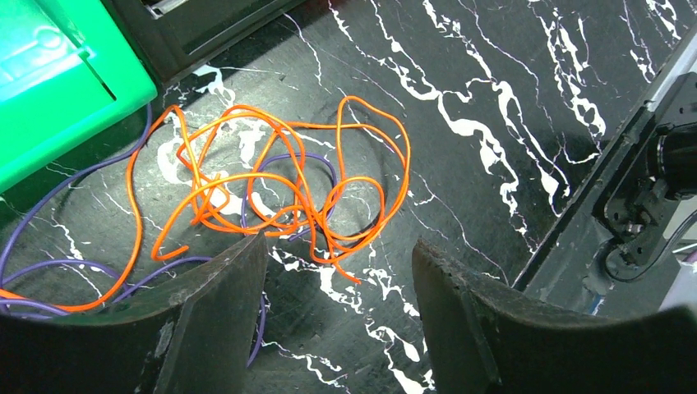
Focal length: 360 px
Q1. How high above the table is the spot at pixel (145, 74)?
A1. ~0.037 m

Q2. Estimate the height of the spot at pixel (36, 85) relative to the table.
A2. ~0.045 m

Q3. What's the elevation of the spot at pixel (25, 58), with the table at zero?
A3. ~0.045 m

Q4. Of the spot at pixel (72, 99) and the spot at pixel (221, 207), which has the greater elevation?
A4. the spot at pixel (72, 99)

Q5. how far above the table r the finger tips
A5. ~0.049 m

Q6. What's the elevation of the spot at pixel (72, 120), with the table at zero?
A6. ~0.035 m

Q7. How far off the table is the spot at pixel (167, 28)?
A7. ~0.045 m

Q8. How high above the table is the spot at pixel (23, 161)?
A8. ~0.033 m

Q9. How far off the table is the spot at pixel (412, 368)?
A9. ~0.000 m

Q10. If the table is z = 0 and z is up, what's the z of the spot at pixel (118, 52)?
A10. ~0.046 m

